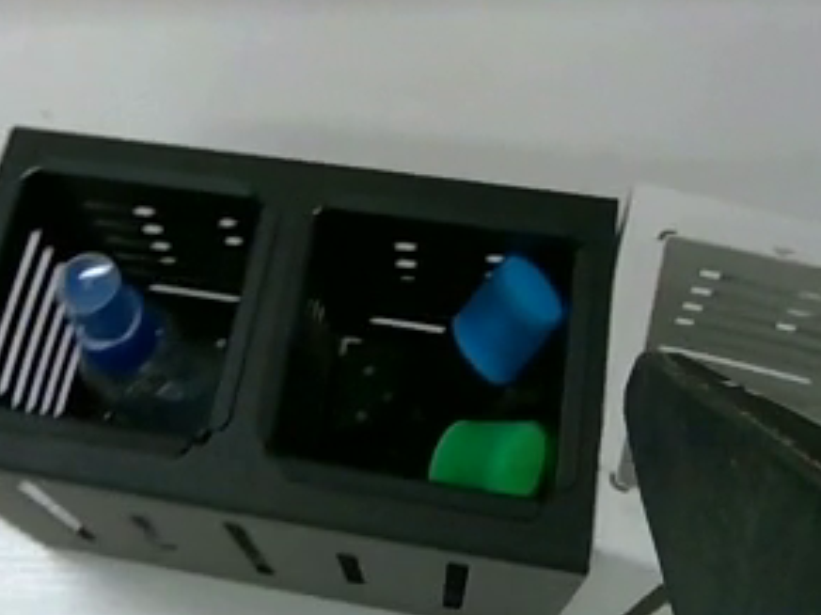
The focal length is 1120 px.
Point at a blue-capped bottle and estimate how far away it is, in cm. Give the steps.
Position in the image: (153, 379)
Opposite edges: (94, 389), (162, 314)
Apparent size = sqrt((162 - 94)^2 + (389 - 314)^2) = 101 px
Actual size: about 3.0 cm
Depth = focal length * actual size / apparent size = 1120 * 3.0 / 101 = 33.3 cm
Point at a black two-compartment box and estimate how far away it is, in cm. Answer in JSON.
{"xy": [323, 277], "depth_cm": 34.2}
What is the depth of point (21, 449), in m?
0.302
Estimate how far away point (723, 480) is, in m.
0.114
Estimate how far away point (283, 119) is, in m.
0.495
